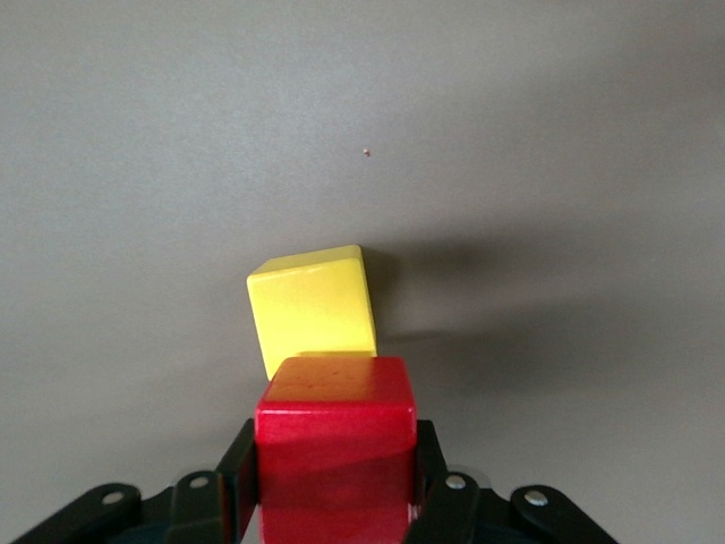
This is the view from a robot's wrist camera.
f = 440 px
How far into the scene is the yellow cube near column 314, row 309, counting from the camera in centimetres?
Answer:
18.6
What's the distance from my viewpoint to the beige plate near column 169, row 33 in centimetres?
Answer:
not visible
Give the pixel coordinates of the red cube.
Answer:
column 335, row 442
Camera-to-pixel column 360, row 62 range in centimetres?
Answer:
21.2
